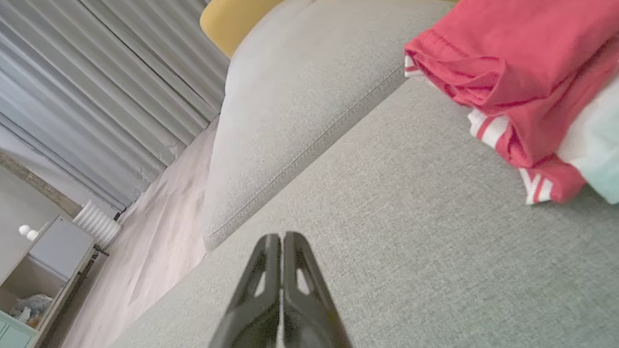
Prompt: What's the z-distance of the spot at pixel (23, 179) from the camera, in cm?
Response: 299.8 cm.

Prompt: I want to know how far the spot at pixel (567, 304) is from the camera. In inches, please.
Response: 5.9 in.

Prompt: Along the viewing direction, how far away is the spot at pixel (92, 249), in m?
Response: 2.888 m.

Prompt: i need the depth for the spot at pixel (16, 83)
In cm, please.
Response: 338.5 cm.

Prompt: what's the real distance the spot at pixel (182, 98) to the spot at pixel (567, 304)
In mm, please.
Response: 3826 mm.

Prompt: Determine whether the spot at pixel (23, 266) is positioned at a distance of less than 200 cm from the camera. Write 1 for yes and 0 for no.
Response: 0

